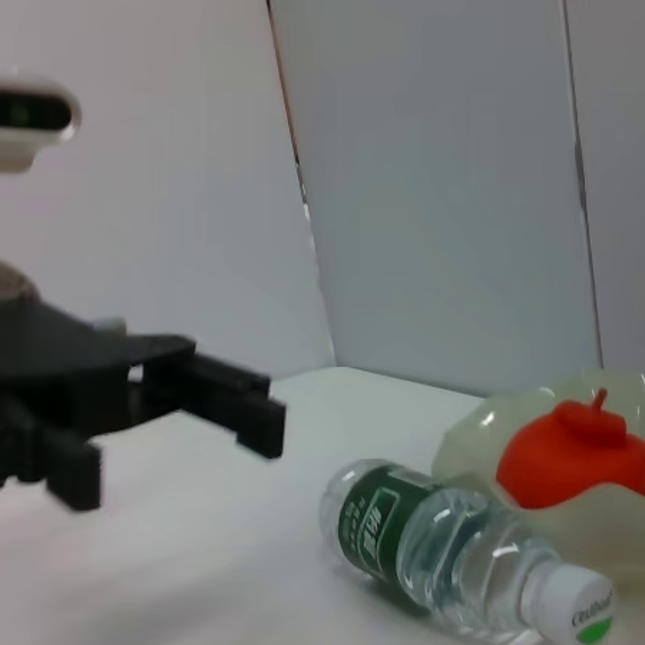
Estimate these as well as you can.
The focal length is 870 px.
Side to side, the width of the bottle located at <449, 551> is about 6 cm.
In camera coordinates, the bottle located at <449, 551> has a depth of 39 cm.
